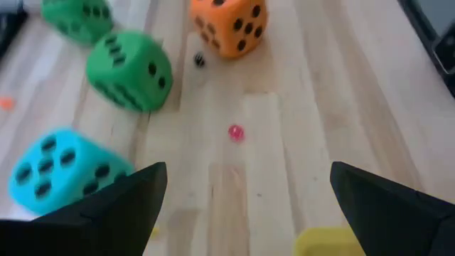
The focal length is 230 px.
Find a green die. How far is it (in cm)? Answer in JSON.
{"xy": [129, 64], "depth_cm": 26.4}
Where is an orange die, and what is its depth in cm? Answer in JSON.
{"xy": [229, 20], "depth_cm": 28.2}
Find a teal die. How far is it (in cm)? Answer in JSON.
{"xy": [67, 167], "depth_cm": 21.3}
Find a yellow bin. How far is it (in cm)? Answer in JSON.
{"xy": [332, 241], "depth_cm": 21.0}
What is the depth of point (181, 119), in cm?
31.0
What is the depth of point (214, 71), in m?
0.338
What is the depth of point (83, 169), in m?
0.213
